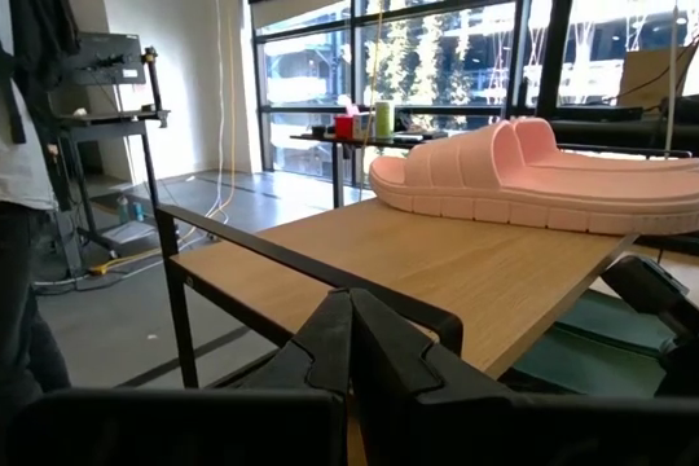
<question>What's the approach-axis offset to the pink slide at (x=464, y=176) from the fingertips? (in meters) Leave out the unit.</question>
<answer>0.194</answer>
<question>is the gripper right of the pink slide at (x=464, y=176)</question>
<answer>No.</answer>
